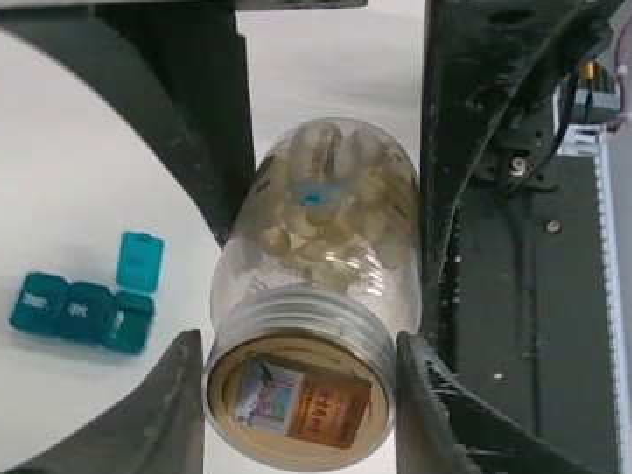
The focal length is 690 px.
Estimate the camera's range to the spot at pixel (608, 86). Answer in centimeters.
About 58.5cm from the camera.
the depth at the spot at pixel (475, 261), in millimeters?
Close to 514mm.
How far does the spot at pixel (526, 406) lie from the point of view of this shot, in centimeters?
It's roughly 47.1cm from the lens.
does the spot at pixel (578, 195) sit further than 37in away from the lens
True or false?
false
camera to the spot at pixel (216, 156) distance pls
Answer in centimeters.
Its depth is about 17.7cm.
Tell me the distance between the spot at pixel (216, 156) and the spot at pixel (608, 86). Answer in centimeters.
Around 50.3cm, point to point.
